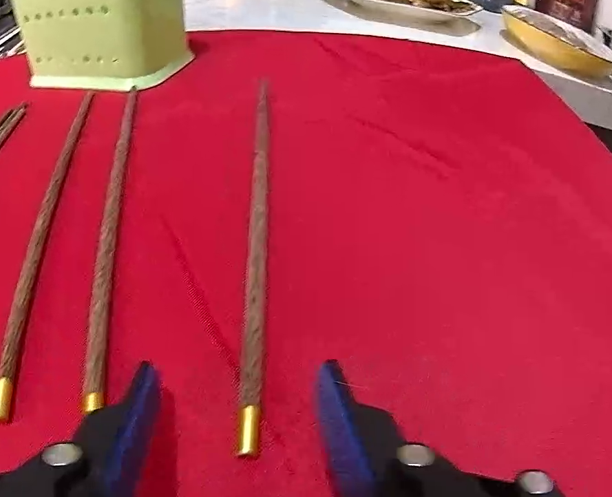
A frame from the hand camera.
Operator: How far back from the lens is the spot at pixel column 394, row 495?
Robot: Approx. 7 centimetres
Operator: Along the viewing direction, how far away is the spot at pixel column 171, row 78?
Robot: Approx. 30 centimetres
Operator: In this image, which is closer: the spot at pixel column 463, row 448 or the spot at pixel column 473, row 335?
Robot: The spot at pixel column 463, row 448
